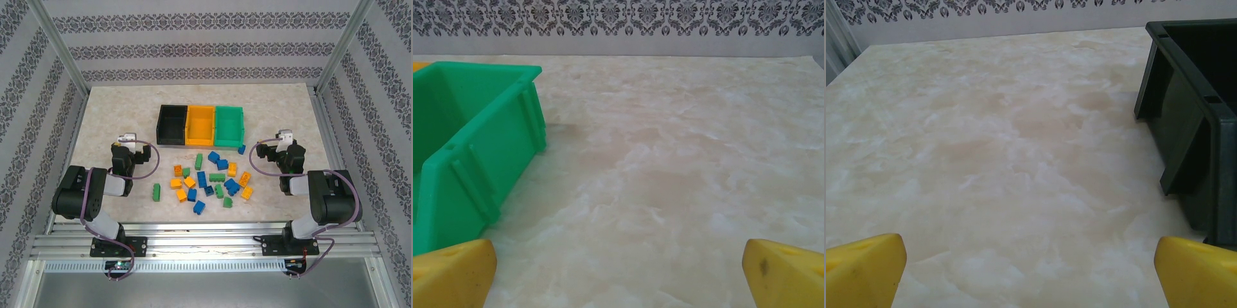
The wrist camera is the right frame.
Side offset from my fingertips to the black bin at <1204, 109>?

0.090 metres right

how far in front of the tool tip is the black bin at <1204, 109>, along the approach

0.057 metres

